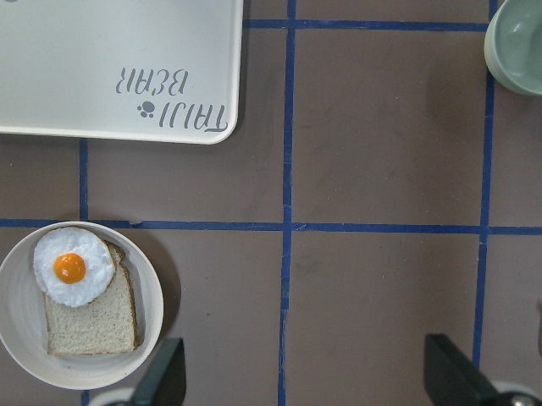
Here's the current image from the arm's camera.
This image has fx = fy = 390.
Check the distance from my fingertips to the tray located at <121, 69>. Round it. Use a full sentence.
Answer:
Measured at the fingertips, my distance to the tray is 41cm.
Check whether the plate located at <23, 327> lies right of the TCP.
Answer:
No.
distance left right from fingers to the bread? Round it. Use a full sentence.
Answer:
The left/right displacement of the bread relative to the tool tip is 22cm left.
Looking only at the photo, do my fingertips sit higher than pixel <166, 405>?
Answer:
Yes.
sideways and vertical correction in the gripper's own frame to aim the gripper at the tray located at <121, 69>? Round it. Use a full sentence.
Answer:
To center the tray located at <121, 69> on the tool axis, the gripper moves 19cm left and 18cm up.
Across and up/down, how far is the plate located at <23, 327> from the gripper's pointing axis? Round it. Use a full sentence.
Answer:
The alignment correction needed for the plate located at <23, 327> in gripper coordinates is 31cm left and 13cm down.
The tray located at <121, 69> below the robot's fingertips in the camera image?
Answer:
No.
